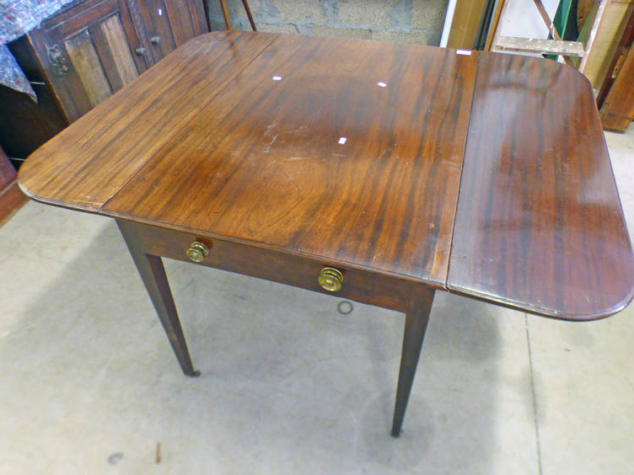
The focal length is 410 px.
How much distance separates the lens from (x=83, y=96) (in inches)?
71.9

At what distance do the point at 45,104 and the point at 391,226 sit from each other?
1740 mm

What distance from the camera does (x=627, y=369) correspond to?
1310 millimetres

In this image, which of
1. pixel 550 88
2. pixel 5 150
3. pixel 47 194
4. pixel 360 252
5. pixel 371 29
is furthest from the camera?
pixel 371 29

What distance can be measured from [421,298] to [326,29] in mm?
2323

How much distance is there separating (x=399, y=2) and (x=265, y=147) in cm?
190

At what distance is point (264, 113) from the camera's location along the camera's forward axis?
1.11 metres

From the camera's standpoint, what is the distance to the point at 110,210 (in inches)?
32.5

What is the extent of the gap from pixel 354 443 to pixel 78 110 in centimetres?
175

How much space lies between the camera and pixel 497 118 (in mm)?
1065

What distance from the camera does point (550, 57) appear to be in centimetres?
243

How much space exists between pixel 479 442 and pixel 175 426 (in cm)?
89

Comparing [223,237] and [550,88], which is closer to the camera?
[223,237]

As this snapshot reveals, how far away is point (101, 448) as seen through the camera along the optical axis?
3.92 feet

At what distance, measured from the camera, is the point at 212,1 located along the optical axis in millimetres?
2693

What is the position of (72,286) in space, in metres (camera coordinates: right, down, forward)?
(-0.96, 0.19, 1.63)

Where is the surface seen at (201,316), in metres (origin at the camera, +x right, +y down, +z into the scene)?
(-0.43, 0.29, 1.53)

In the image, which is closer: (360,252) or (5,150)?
(360,252)

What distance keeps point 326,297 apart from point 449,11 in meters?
1.81

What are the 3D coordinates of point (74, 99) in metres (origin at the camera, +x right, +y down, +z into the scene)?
(-1.05, -0.59, 1.79)

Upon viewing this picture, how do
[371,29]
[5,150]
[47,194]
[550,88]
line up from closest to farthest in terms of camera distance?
1. [47,194]
2. [550,88]
3. [5,150]
4. [371,29]

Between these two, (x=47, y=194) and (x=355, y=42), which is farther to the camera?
(x=355, y=42)

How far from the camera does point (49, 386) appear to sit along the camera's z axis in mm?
1330
